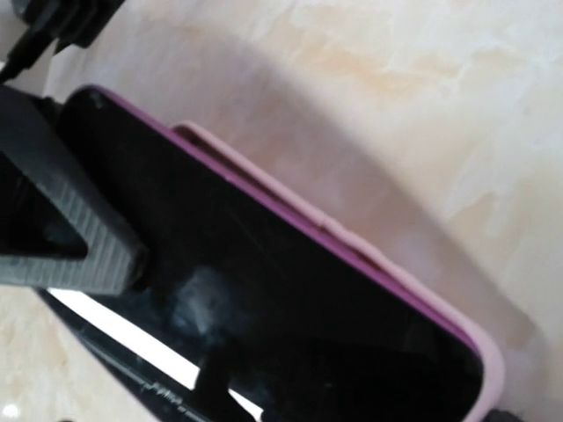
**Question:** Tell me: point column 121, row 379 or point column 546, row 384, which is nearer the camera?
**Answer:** point column 546, row 384

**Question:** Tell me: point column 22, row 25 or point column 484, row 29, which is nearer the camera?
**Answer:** point column 484, row 29

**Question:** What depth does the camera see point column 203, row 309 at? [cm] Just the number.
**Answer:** 11.3

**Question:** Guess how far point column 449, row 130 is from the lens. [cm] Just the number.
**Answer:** 11.9

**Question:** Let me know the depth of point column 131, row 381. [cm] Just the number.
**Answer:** 12.1

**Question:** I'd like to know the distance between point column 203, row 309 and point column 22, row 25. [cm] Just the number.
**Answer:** 11.8

